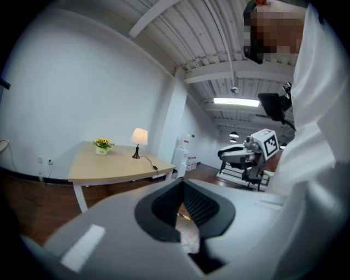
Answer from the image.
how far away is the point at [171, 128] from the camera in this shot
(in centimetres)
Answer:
That's 181.6 centimetres.
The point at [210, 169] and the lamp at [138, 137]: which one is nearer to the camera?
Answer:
I'd say the lamp at [138, 137].
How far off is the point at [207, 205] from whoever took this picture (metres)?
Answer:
Roughly 0.057 metres.
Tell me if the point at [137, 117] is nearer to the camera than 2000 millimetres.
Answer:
yes
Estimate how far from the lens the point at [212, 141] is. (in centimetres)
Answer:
488.6 centimetres.
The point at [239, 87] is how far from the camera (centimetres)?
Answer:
Depth: 172.5 centimetres.
